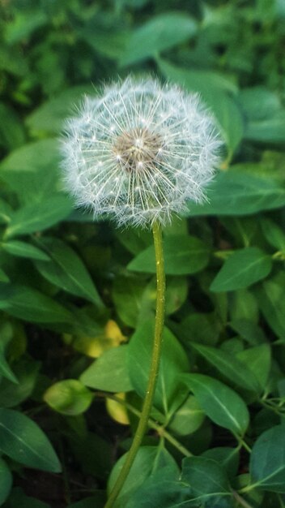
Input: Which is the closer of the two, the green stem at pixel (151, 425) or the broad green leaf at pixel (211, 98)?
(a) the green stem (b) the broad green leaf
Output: a
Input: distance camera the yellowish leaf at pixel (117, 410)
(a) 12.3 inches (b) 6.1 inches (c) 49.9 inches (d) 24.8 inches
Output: a
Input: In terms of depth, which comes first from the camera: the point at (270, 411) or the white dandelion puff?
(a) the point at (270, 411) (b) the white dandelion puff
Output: b
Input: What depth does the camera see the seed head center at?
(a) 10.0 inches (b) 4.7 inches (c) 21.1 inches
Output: a
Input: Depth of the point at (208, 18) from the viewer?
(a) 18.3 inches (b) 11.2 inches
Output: a
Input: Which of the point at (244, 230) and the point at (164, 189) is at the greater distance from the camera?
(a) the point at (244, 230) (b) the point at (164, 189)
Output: a
